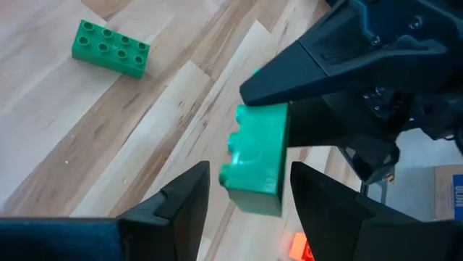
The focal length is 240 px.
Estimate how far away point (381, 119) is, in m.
0.13
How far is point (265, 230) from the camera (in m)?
0.29
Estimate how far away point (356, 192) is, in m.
0.07
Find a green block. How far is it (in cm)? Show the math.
Position in the image: (105, 48)
Edges: (105, 67), (116, 32)
Span in pixels = sqrt((116 - 105)^2 + (67 - 32)^2) = 37 px
Actual span: about 3.6 cm
Distance from the camera = focal length * actual span / span in pixels = 240 * 3.6 / 37 = 23.4 cm
